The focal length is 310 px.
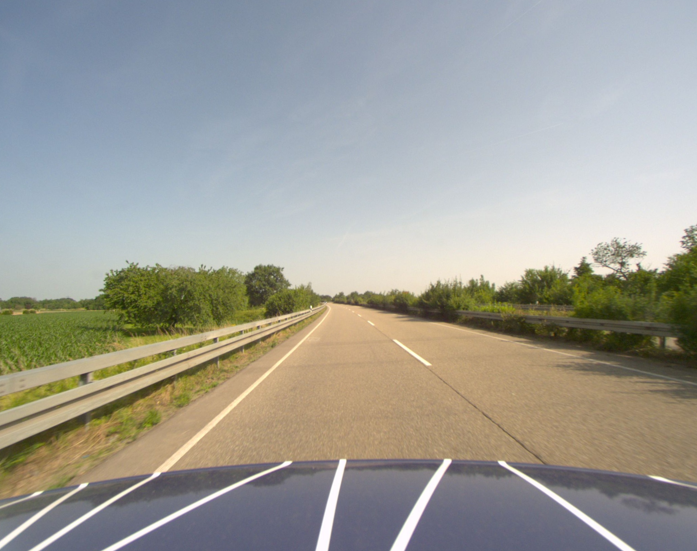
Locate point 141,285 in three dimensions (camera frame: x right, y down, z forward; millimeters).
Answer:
(-21750, 1101, 32101)

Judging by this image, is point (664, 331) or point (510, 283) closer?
point (664, 331)

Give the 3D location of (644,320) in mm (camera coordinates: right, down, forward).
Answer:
(7440, 1147, 7846)

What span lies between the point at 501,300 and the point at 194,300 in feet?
134

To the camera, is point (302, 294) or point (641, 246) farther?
point (641, 246)

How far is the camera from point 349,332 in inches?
640

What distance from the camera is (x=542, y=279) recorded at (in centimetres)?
3620

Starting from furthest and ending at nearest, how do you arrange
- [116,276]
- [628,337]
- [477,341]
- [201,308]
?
[116,276]
[201,308]
[477,341]
[628,337]

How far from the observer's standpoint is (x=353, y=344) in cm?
1182

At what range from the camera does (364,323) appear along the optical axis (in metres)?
22.0

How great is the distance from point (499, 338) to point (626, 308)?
4361mm

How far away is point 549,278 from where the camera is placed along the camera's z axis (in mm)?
35272

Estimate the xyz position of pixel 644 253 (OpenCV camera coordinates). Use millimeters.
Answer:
(36889, -2630, 39731)

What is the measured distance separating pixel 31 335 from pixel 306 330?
83.3 ft

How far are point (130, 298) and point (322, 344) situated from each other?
28.7m

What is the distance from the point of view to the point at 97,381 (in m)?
3.73

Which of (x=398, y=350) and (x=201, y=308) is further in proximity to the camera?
(x=201, y=308)

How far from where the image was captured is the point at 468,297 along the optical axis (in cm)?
2016

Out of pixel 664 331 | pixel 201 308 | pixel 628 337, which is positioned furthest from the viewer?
pixel 201 308

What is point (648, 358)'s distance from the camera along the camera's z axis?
24.0ft

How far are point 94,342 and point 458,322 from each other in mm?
26656

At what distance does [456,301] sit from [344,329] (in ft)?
24.3

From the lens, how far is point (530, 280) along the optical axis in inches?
1569
